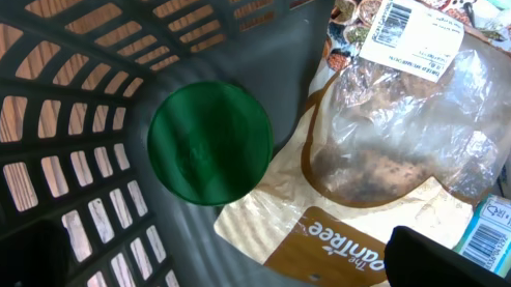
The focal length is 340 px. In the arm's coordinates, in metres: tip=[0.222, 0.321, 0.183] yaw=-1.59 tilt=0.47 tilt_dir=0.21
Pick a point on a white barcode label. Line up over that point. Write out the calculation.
White barcode label: pixel (484, 249)
Where the gripper would land: (239, 187)
Error right in the picture ≈ 0.138 m
Error up in the picture ≈ -0.036 m
Picture right, in the arm's axes = (cos(yaw), sin(yaw)) = (cos(-1.59), sin(-1.59)) = (-0.019, -1.000)
Picture up, in the arm's axes = (-sin(yaw), cos(yaw)) = (1.000, -0.019)
Move = error right × picture right + error up × picture up = 0.138 × (-0.019, -1.000) + (-0.036) × (1.000, -0.019) = (-0.039, -0.137) m
Goal = tip + move = (0.222, 0.321) + (-0.039, -0.137) = (0.183, 0.184) m
Length of the move = √((-0.039)² + (-0.137)²) = 0.142 m
Already lined up (within 0.02 m)? 0.142 ≥ 0.02, so no
